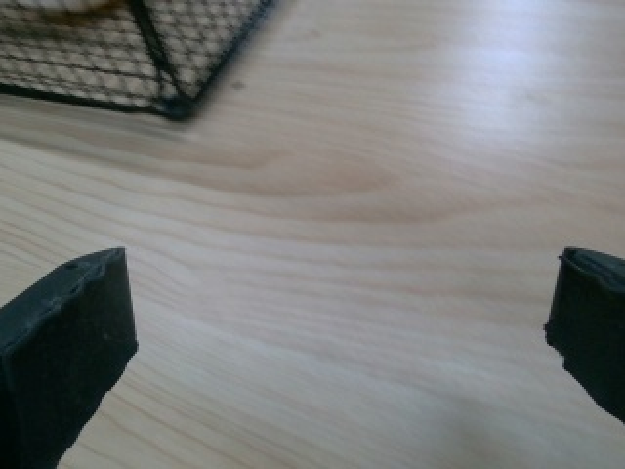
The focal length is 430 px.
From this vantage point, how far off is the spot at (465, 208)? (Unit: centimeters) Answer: about 16.6 cm
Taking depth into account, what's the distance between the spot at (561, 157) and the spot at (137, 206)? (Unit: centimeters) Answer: about 17.9 cm
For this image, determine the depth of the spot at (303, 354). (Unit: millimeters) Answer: about 140 mm
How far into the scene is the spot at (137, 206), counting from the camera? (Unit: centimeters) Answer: about 18.3 cm
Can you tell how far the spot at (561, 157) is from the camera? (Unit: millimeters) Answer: about 175 mm
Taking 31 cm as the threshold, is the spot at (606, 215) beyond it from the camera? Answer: no
